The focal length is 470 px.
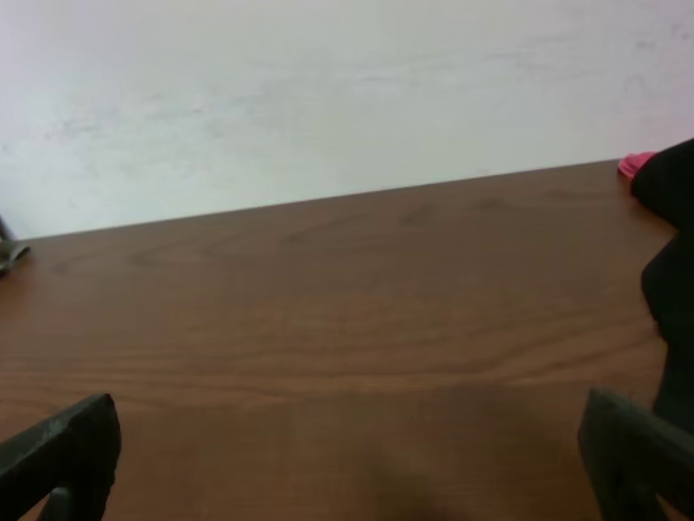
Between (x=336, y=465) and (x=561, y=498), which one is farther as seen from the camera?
(x=336, y=465)

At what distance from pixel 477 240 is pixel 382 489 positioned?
0.899 ft

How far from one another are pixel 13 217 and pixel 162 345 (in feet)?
1.438

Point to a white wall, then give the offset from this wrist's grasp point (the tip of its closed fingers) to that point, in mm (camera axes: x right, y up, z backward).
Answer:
(320, 87), offset (-30, 234, -445)

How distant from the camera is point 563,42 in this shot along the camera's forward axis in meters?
0.493

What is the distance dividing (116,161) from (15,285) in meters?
0.195

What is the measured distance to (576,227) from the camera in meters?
0.454

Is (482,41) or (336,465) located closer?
(336,465)

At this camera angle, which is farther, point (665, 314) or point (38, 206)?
point (38, 206)

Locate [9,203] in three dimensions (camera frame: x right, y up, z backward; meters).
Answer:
(-0.481, 0.082, -0.661)

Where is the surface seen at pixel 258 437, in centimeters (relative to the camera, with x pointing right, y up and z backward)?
(-5.8, -11.6, -30.6)

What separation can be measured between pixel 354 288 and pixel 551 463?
223mm

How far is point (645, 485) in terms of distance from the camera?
0.256 ft

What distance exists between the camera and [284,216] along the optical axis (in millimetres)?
592

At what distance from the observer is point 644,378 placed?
29.2cm

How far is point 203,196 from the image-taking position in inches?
24.74

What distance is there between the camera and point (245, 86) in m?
0.546

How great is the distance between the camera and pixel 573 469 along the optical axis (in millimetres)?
251
